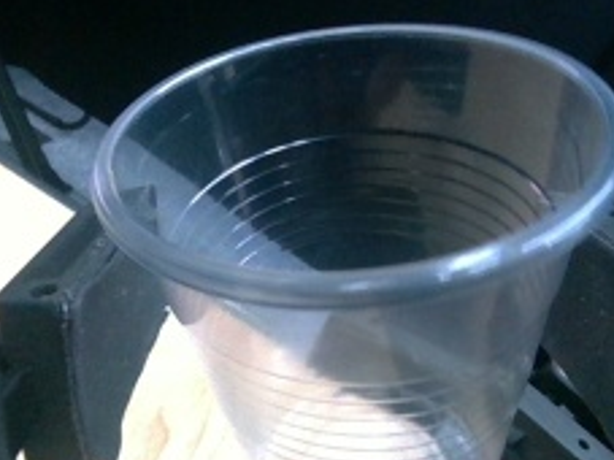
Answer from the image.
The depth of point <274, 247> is 126 millimeters.
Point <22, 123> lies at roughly 1303 millimeters from the camera.
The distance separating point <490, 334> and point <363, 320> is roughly 17 millimeters.
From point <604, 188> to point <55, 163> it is 1488 millimeters.
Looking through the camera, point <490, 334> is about 67 millimeters away.
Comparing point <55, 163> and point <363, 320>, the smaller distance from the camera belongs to point <363, 320>.
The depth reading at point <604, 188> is 64 millimeters.
